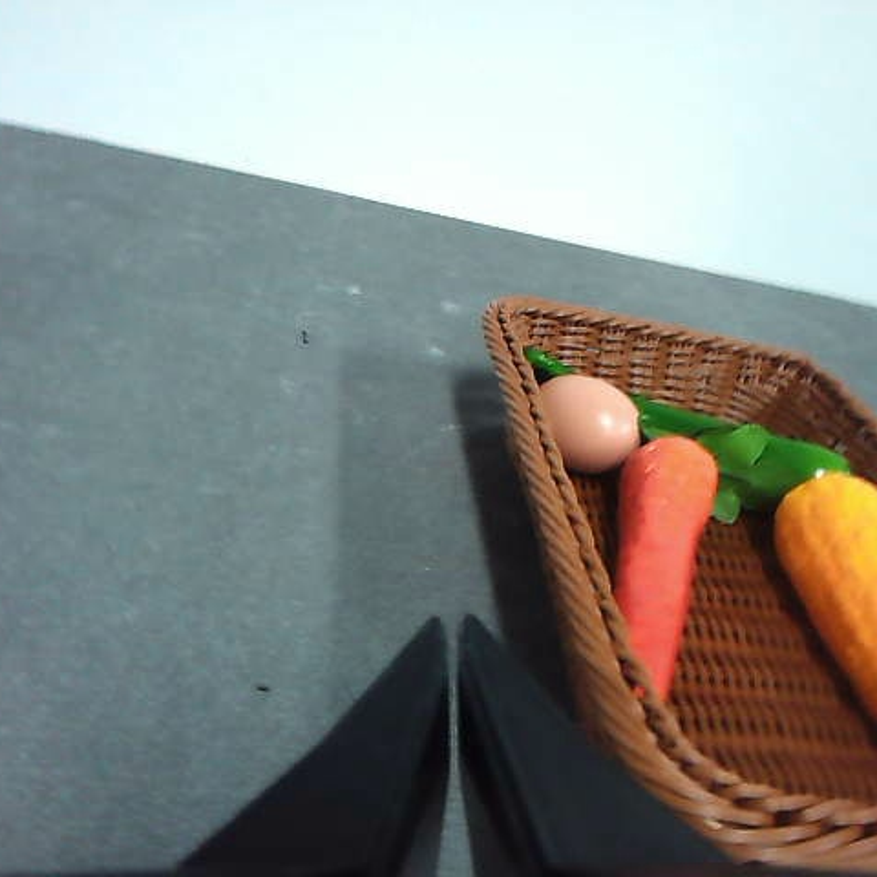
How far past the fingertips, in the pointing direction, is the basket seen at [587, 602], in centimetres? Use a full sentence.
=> Counting only the direction the gripper points, the basket seen at [587, 602] is ahead of the jaw tips by 10.1 centimetres.
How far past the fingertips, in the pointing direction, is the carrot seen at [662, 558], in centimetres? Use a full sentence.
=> Counting only the direction the gripper points, the carrot seen at [662, 558] is ahead of the jaw tips by 16.5 centimetres.
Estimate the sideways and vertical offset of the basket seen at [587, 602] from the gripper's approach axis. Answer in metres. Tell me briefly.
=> Go 0.037 metres to the right and 0.055 metres down.
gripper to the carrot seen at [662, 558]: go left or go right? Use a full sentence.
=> In this image, the carrot seen at [662, 558] sits on the gripper's right.
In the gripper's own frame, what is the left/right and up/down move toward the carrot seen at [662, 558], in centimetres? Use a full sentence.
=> Move the gripper 7.5 centimetres to the right and 7.6 centimetres down.
